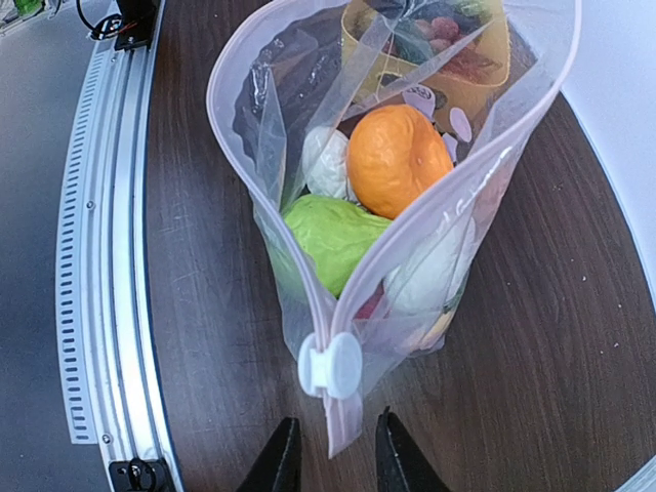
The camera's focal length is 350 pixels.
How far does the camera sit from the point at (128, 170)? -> I'd say 37.8 cm.
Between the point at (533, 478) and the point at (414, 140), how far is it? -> Looks like 40.4 cm.
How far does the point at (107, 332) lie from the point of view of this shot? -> About 31.4 cm from the camera.
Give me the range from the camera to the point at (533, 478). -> Roughly 30.1 cm from the viewpoint.
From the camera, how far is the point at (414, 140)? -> The camera is 20.7 cm from the point at (414, 140).
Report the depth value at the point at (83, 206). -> It's 35.6 cm away.
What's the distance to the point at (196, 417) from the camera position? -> The camera is 30.0 cm from the point at (196, 417).
